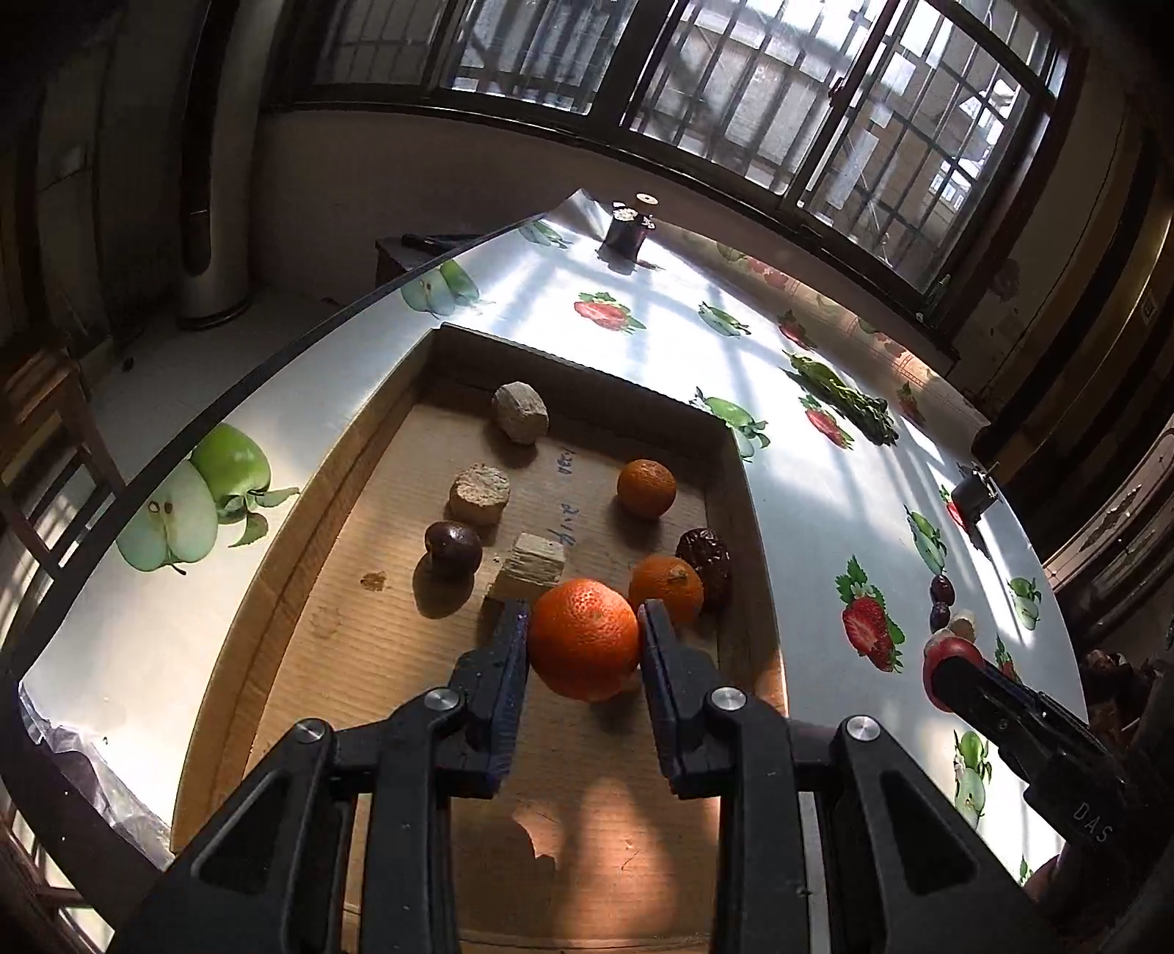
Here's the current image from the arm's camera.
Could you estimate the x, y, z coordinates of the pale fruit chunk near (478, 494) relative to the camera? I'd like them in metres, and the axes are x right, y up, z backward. (-0.049, 0.000, -0.205)
